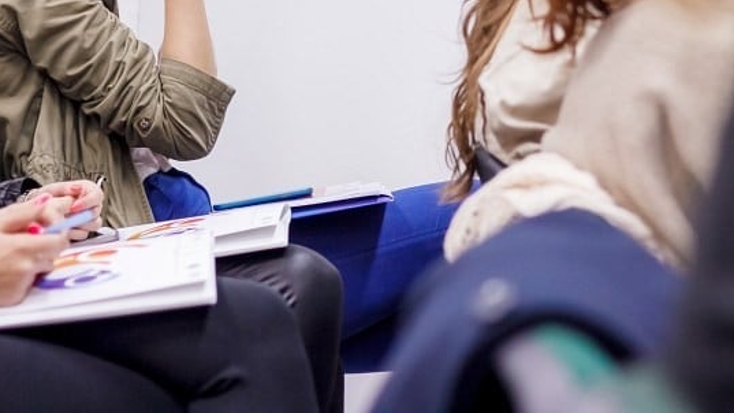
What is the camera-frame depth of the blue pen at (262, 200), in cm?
356.7
